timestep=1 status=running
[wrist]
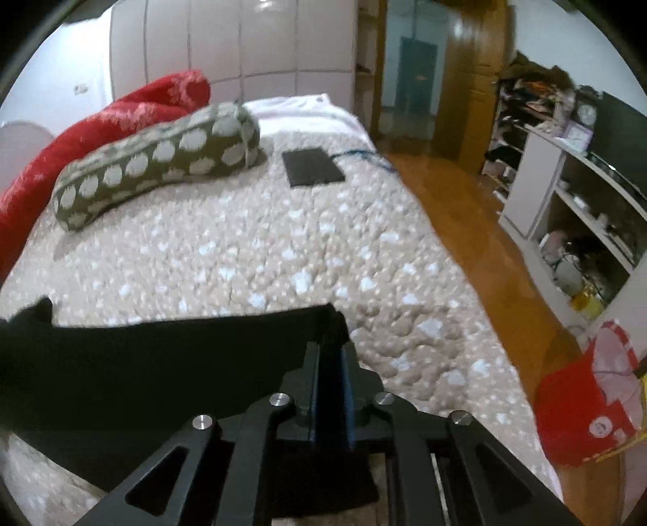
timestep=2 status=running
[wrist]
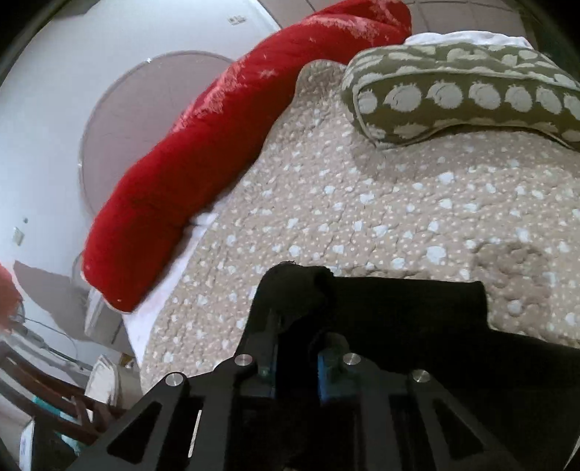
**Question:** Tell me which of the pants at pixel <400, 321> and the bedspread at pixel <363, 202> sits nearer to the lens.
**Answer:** the pants

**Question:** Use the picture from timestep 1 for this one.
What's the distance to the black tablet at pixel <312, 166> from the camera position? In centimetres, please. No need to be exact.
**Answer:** 34 centimeters

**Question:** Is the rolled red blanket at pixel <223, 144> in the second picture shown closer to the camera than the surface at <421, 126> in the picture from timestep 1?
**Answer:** yes

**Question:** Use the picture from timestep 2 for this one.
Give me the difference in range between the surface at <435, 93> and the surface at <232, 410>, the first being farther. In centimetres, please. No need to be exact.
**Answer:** 12 centimeters

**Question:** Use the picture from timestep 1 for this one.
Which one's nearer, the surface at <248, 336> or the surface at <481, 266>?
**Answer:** the surface at <248, 336>

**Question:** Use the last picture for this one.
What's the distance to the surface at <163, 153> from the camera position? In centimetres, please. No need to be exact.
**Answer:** 35 centimeters

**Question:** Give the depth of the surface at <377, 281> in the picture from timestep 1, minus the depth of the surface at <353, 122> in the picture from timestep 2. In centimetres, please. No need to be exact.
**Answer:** -9 centimeters

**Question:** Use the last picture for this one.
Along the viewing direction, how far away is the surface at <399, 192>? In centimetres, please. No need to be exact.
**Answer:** 22 centimeters

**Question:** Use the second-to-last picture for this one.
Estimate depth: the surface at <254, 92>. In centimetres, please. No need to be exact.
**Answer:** 144 centimeters

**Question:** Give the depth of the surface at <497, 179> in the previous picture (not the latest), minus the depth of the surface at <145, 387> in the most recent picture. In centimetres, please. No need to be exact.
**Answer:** 131 centimeters

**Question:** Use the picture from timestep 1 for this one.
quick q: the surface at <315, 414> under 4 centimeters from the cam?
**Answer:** no

